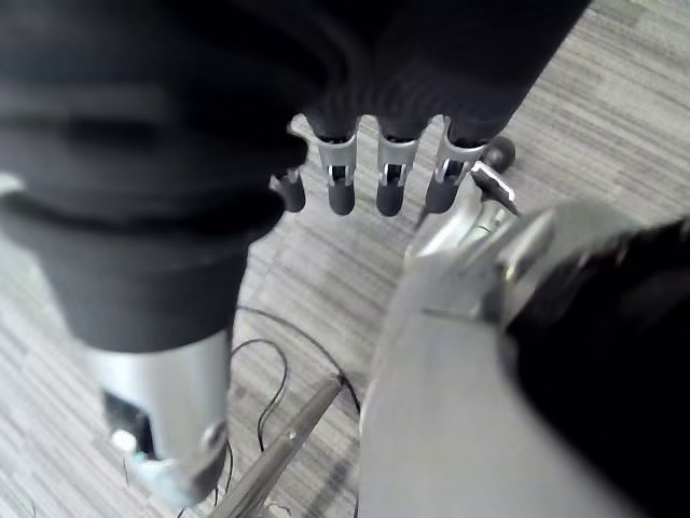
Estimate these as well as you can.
Could you tell me how far apart pixel (95, 488) and pixel (127, 337) really are? Answer: ~1211 millimetres
How far from the camera would you say pixel (162, 416) is? Answer: ~95 millimetres
From this vantage point, how far off is pixel (95, 488)? Answer: ~918 millimetres
What is the depth value of pixel (122, 319)? Answer: ~75 millimetres
How far away from the viewer does pixel (134, 89) sit? Answer: ~43 millimetres
